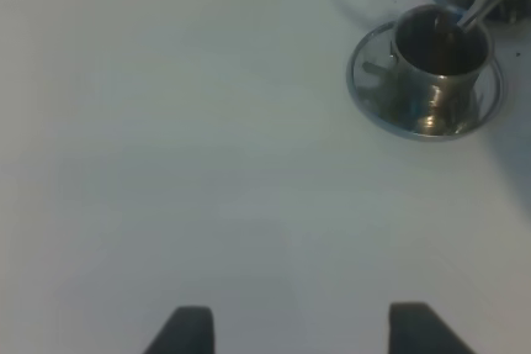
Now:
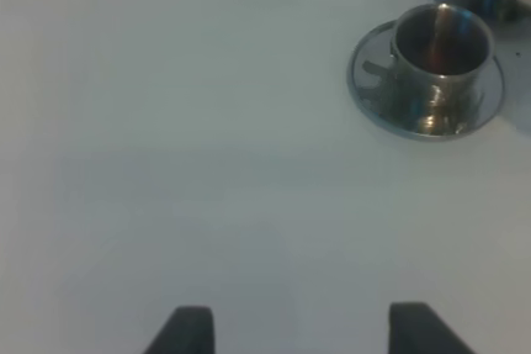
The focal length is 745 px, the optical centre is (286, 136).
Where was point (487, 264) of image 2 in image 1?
[487, 264]
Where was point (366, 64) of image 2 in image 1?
[366, 65]
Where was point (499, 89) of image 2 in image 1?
[498, 89]
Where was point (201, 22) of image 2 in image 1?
[201, 23]
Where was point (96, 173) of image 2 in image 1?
[96, 173]
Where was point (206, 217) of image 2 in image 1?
[206, 217]
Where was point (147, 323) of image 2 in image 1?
[147, 323]
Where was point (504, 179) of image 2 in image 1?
[504, 179]
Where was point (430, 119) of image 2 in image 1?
[430, 119]
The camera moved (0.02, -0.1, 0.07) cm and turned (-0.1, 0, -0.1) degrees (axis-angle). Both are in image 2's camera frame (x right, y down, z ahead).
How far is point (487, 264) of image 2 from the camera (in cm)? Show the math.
In image 1: (487, 264)
Lens distortion: small
With the camera's turn undone = (487, 264) rotated by (0.1, 0, 0.1) degrees = (487, 263)
Disparity in y = 263 - 264 = -1 px, too small to triangulate
Depth ≈ 38.8 cm
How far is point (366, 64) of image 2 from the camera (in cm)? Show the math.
In image 1: (366, 65)
Lens distortion: small
With the camera's turn undone = (366, 65) rotated by (0.1, 0, 0.1) degrees = (366, 64)
Disparity in x = 366 - 366 = 0 px, too small to triangulate
Depth ≈ 43.4 cm
